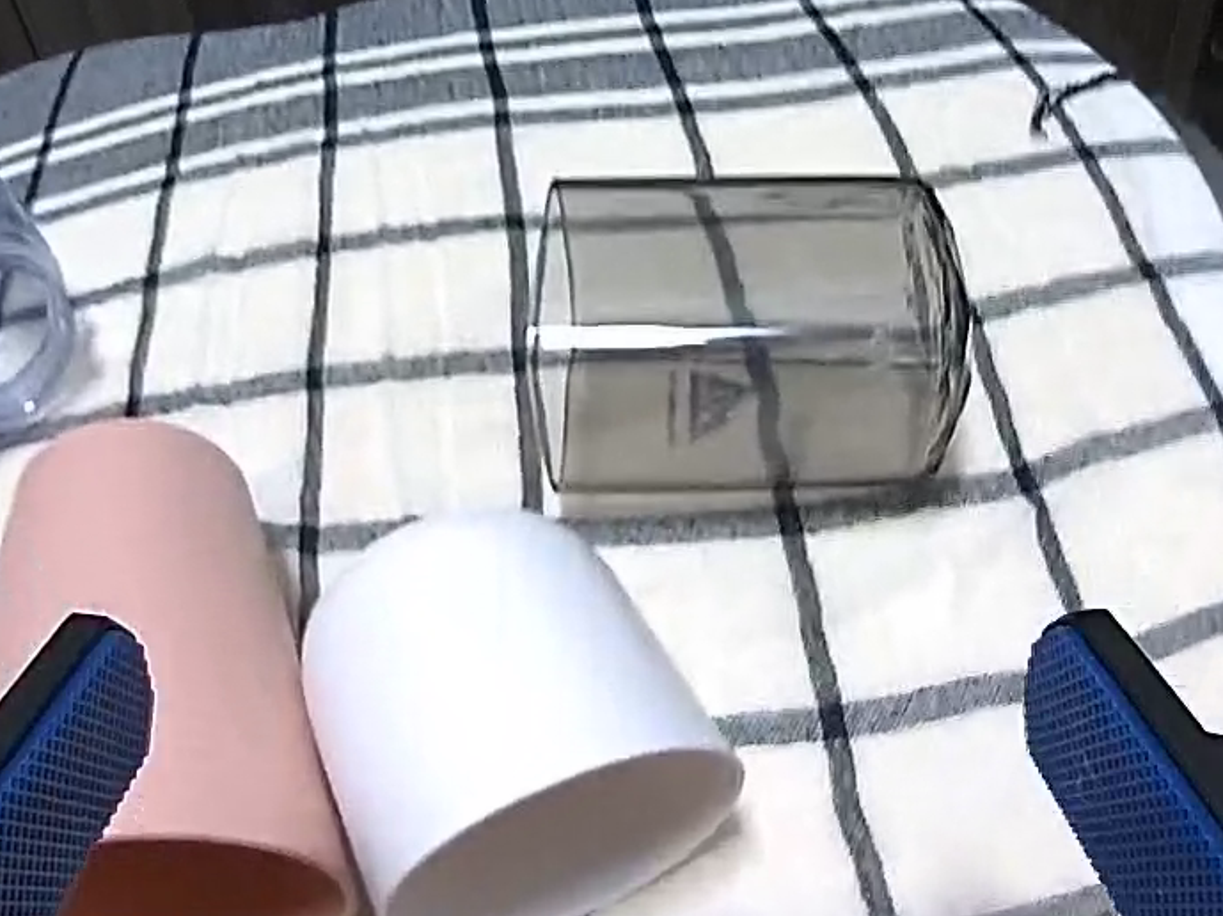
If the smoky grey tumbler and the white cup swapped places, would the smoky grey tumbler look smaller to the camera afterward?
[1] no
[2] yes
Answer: [1] no
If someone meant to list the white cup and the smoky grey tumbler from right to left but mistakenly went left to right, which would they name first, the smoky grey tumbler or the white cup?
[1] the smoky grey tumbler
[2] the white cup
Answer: [2] the white cup
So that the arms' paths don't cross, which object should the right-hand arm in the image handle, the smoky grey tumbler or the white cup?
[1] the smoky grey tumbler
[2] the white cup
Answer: [1] the smoky grey tumbler
